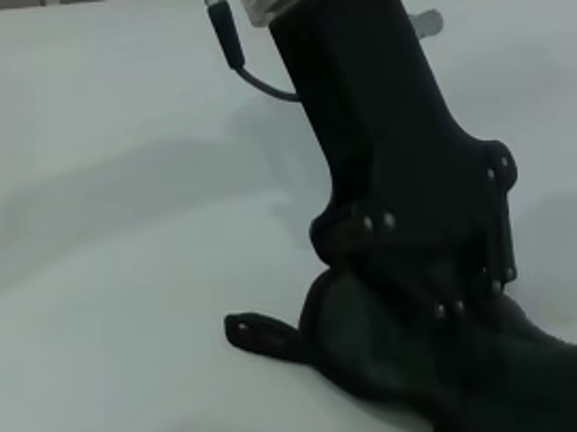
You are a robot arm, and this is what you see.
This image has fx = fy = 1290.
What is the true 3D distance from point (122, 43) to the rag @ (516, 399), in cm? 35.3 cm
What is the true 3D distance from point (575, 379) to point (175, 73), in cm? 31.6 cm
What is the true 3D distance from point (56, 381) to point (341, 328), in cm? 10.9 cm
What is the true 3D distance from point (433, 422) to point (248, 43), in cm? 31.0 cm
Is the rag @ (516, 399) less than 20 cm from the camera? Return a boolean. False
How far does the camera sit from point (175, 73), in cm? 67.0 cm
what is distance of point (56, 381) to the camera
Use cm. 47.5 cm
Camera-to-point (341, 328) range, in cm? 45.9 cm
